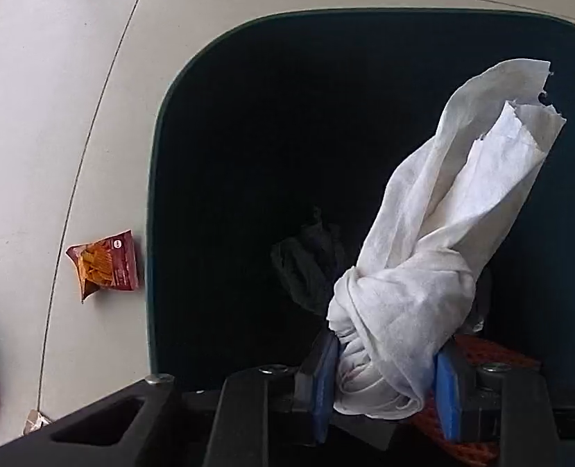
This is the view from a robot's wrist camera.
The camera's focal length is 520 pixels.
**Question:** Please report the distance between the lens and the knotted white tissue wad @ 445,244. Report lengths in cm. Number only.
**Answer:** 12.8

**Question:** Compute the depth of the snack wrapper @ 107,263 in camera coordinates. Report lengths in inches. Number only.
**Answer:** 17.8

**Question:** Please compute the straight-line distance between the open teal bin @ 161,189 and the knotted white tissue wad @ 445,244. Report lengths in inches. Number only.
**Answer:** 4.2

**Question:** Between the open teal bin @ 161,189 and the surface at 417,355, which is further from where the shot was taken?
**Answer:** open teal bin @ 161,189

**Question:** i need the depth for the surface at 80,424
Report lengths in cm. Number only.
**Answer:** 8.4

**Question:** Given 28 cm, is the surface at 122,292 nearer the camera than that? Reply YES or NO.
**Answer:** NO

